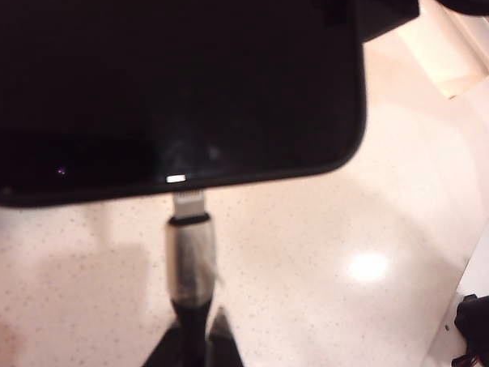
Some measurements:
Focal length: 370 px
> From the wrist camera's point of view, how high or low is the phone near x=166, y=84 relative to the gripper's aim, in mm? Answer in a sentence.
The end-effector-frame vertical offset from the gripper line to the phone near x=166, y=84 comes out to 62 millimetres up.
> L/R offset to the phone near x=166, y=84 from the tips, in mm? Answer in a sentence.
For the fingers to line up with the phone near x=166, y=84, the hand should shift 3 millimetres left.
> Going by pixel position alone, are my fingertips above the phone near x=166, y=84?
No.
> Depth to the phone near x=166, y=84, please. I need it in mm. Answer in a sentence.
The phone near x=166, y=84 is at a depth of 63 millimetres.
